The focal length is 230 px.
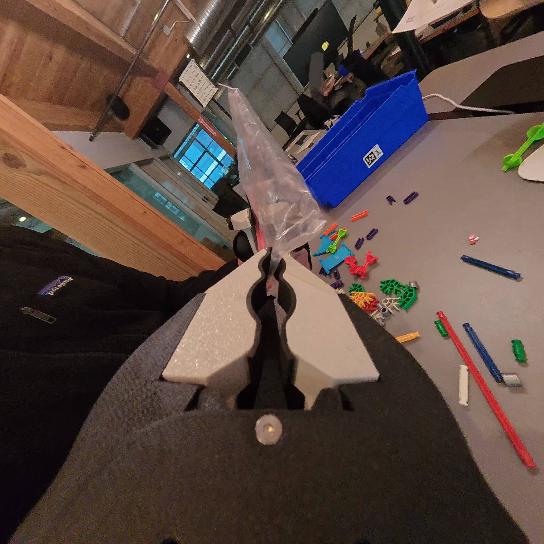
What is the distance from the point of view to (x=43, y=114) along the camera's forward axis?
9.418 ft

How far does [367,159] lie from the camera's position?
0.524m

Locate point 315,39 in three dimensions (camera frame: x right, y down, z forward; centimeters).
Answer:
(90.6, -487.7, 478.8)

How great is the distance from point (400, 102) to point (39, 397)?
71.6 cm

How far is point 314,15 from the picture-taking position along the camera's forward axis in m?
4.635

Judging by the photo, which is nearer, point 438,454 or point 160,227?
point 438,454

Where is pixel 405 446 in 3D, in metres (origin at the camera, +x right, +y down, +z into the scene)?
(0.027, 0.036, 0.047)

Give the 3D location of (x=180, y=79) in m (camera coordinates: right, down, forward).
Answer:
(-0.894, -1.889, 2.240)

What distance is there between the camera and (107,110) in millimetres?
3268

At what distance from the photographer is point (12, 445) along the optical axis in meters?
0.185

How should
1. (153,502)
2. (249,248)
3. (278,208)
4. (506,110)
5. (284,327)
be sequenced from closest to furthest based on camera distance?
(153,502)
(284,327)
(278,208)
(249,248)
(506,110)

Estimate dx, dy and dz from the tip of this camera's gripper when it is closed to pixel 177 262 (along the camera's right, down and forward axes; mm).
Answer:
(-318, -18, 614)

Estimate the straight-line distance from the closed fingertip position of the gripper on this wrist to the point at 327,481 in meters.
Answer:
0.123

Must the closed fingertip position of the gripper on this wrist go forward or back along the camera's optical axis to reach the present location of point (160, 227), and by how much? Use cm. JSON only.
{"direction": "forward", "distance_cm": 62.2}

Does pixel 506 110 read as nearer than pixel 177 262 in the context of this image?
Yes

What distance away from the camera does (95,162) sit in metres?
3.148

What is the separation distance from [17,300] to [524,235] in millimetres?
556

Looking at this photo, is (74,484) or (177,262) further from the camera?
(177,262)

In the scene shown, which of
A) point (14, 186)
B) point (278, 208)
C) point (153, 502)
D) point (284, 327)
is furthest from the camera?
point (14, 186)

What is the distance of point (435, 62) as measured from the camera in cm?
206.9

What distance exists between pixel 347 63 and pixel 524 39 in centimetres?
244.2

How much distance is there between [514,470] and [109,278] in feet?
1.725

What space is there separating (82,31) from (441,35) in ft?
11.090

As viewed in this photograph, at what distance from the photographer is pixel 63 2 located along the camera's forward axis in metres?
2.135

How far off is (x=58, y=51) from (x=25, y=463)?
4391 millimetres

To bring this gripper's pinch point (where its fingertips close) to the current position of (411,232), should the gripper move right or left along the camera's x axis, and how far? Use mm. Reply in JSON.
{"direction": "right", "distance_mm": 213}

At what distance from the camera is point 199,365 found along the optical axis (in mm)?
67
